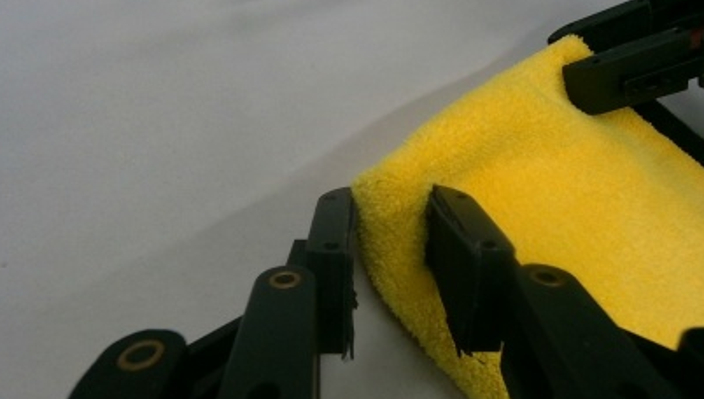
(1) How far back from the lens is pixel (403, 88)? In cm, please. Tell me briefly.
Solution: Seen from the camera, pixel (403, 88) lies at a depth of 15.6 cm.
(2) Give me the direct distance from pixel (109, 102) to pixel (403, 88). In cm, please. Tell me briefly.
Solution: The straight-line distance between pixel (109, 102) and pixel (403, 88) is 10.5 cm.
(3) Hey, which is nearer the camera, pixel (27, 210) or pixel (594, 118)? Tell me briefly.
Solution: Looking at pixel (27, 210) and pixel (594, 118), what sits nearer the lens is pixel (27, 210).
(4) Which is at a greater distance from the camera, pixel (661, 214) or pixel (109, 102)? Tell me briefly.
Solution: Comparing how far pixel (661, 214) and pixel (109, 102) are from the camera, the farther is pixel (661, 214).
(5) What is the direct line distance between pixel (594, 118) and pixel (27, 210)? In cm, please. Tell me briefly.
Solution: Between pixel (594, 118) and pixel (27, 210), the distance is 19.8 cm.
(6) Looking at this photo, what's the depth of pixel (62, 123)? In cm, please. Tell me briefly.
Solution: The estimated depth of pixel (62, 123) from the camera is 11.0 cm.
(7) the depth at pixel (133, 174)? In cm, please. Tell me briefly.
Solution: Looking through the camera, pixel (133, 174) is about 10.9 cm away.
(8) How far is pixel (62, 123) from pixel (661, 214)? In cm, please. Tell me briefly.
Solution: The segment joining pixel (62, 123) and pixel (661, 214) has a length of 20.3 cm.
